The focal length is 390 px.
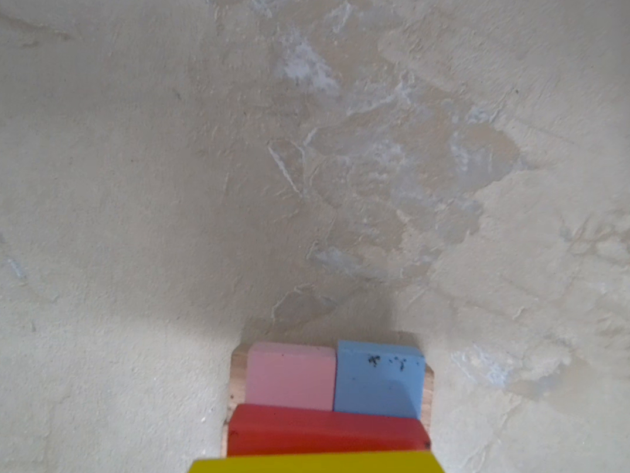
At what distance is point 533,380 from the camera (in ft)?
0.51

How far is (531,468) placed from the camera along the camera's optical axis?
153mm

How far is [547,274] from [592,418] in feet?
0.19

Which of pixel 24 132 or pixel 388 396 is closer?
pixel 388 396

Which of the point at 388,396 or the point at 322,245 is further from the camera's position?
the point at 322,245

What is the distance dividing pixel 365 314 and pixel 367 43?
101 millimetres

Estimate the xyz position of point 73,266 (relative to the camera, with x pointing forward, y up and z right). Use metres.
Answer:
(0.160, -0.012, -0.098)

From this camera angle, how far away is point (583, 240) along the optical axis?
0.16 meters

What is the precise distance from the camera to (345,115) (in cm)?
16.0

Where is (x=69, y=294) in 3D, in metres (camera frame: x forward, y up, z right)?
(0.160, -0.023, -0.100)

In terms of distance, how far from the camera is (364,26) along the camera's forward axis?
0.16 metres

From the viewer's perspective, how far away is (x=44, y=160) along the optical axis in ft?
0.53

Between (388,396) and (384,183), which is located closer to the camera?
(388,396)

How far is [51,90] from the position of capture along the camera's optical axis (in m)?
0.16

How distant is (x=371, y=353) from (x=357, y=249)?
0.04 meters

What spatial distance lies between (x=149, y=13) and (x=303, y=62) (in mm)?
64

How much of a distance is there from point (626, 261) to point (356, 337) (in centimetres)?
11.2

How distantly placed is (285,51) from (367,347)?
4.39 inches

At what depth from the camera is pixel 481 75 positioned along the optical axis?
160 millimetres

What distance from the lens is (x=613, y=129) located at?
0.518 ft

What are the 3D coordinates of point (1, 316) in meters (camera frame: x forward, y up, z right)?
(0.160, -0.031, -0.128)
